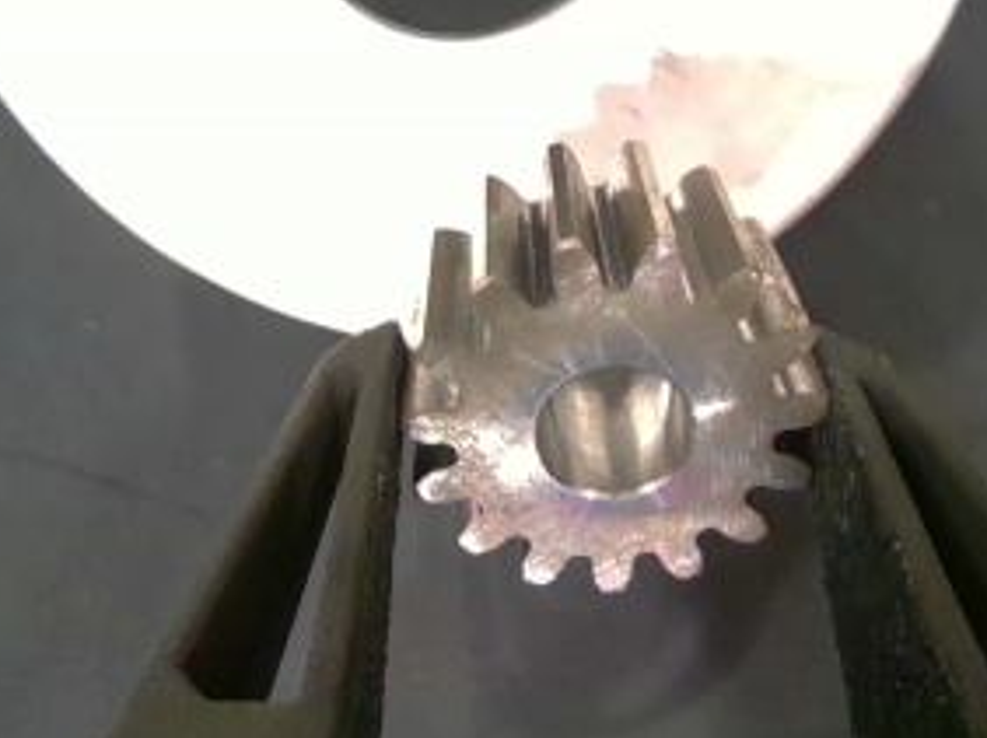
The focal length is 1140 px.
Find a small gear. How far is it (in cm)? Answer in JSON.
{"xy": [607, 421], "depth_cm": 11.7}
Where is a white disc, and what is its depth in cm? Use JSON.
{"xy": [85, 89], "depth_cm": 15.4}
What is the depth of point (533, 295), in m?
0.106
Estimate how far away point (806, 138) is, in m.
0.163
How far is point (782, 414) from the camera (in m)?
0.110
